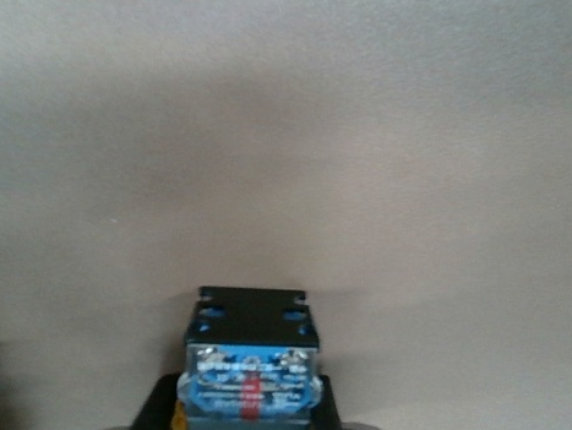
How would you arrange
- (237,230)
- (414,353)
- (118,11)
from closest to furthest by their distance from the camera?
(118,11) < (237,230) < (414,353)

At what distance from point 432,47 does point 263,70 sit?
4.3 cm

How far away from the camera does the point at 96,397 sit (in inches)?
6.03

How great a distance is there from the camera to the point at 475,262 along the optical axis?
0.476 feet

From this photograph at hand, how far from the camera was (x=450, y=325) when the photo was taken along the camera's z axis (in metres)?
0.153

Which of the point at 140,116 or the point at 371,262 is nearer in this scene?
the point at 140,116

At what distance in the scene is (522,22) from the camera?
12.1 cm

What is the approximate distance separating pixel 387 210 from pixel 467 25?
52mm

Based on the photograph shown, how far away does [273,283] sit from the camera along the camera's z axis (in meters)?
0.143

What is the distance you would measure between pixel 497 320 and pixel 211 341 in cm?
9.4

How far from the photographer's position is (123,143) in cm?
12.4

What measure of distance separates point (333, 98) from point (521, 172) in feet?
0.191

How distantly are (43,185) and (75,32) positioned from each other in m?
0.041

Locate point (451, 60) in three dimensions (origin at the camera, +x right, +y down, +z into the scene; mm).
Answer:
(42, -39, 123)

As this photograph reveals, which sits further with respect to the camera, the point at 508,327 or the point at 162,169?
the point at 508,327

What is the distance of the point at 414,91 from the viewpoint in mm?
125

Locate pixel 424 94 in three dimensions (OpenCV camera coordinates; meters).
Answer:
(0.036, -0.031, 0.125)

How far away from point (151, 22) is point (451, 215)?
0.096m

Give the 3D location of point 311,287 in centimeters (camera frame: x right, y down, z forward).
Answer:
(0.8, 2.2, 14.4)

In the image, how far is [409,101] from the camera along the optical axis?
126 mm

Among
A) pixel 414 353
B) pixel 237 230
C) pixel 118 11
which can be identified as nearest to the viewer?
pixel 118 11

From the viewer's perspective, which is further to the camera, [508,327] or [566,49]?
[508,327]

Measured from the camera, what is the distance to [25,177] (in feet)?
0.410
